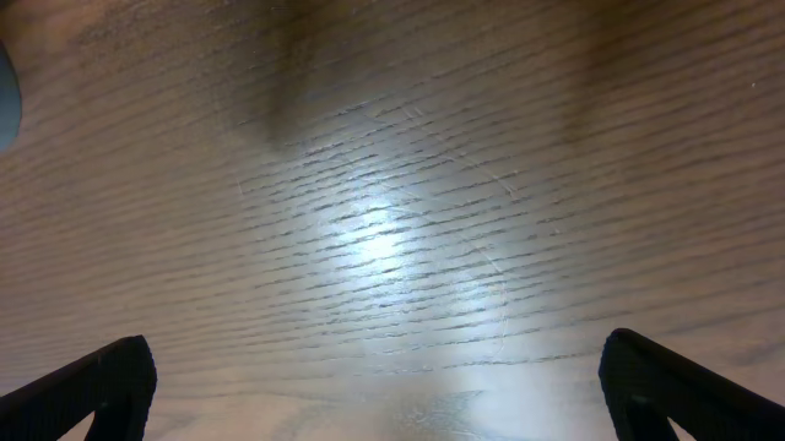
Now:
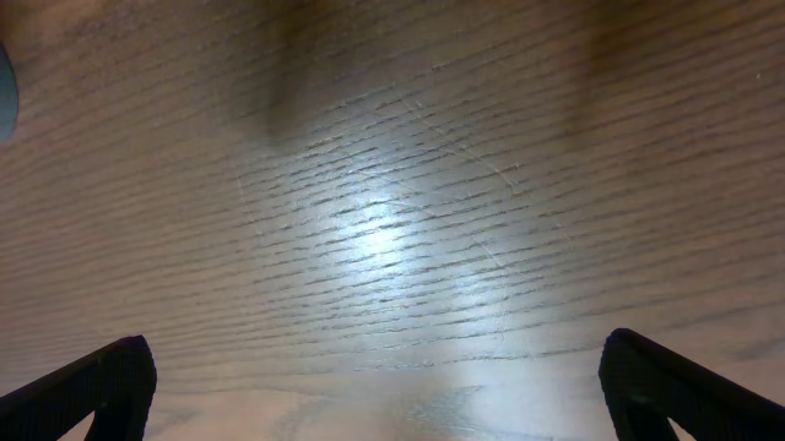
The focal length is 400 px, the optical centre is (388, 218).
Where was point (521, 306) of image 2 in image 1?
[520, 312]
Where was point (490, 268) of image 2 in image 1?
[488, 274]
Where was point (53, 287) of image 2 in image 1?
[54, 291]
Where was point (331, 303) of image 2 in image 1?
[331, 308]
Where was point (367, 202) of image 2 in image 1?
[367, 208]
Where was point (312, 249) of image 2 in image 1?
[312, 254]
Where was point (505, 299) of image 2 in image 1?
[504, 304]
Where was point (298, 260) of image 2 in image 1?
[298, 265]
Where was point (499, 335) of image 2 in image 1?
[498, 340]
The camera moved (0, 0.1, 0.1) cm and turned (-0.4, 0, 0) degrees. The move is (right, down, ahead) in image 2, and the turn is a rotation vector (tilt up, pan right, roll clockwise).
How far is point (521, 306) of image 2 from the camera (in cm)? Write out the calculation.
In image 1: (520, 312)
Lens distortion: small
Corrected for the turn = (520, 312) rotated by (0.4, 0, 0) degrees = (520, 309)
Disparity in y = 309 - 306 = 3 px, too small to triangulate
Depth ≈ 15.4 cm
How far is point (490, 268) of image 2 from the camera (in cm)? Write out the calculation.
In image 1: (488, 274)
Lens distortion: small
Corrected for the turn = (488, 274) rotated by (0.4, 0, 0) degrees = (488, 271)
Disparity in y = 271 - 268 = 3 px, too small to triangulate
Depth ≈ 14.8 cm
